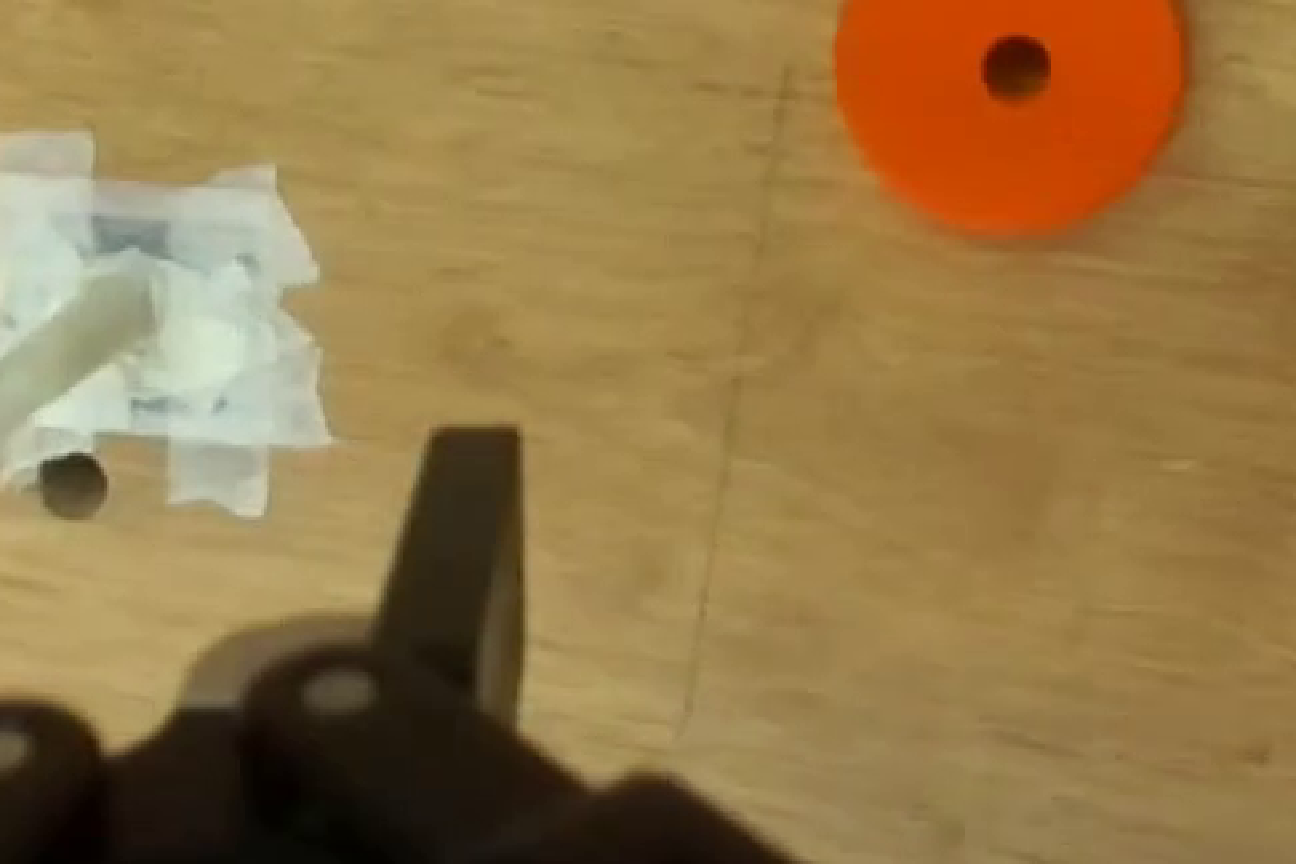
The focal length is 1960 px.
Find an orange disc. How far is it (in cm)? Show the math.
Position in the image: (1004, 36)
Edge pixels: (836, 64), (1185, 64)
Apparent size = 1185 − 836 = 349 px
True size ≈ 3.7 cm
Distance from the camera = focal length × true size / apparent size = 1960 × 3.7 / 349 = 20.8 cm
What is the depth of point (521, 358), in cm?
23.3
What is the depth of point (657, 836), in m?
0.094
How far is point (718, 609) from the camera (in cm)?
23.7
